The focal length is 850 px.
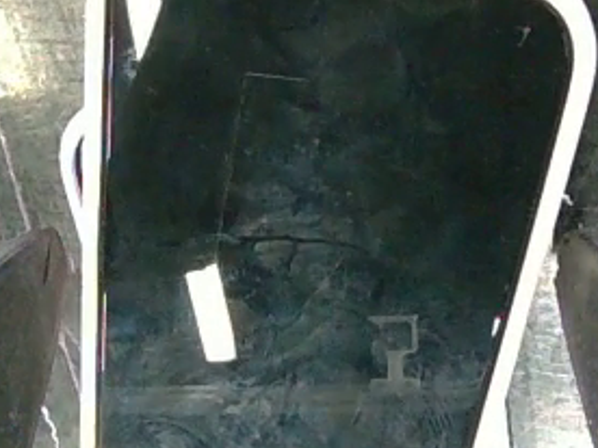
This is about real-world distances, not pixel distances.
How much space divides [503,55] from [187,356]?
0.252 feet

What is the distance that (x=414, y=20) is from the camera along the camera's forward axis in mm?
121

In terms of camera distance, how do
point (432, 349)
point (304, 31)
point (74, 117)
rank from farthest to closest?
point (74, 117)
point (432, 349)
point (304, 31)

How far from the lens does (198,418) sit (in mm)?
161

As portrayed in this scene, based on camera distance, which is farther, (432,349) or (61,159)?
(61,159)

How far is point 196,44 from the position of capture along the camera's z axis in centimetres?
12.9

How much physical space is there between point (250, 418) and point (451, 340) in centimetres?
4.1

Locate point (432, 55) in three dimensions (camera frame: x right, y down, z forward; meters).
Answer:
(0.020, -0.025, 0.123)

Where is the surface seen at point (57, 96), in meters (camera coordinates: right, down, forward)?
(-0.047, -0.025, 0.164)

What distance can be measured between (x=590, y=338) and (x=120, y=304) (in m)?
0.080

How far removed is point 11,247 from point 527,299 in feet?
0.273

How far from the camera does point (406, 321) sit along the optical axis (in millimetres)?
143

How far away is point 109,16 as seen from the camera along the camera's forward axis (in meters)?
0.130

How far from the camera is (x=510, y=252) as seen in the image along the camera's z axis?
13.5 cm

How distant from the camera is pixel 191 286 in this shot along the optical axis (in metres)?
0.148

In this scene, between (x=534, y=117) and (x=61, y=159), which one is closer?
(x=534, y=117)

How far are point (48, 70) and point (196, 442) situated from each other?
2.98 inches

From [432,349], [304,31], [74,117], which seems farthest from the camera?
[74,117]

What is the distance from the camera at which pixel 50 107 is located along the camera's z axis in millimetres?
165

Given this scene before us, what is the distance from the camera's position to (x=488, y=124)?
5.00 inches

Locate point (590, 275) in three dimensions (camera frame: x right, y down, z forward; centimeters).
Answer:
(4.5, 0.8, 13.1)

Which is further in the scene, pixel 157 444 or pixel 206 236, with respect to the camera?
pixel 157 444
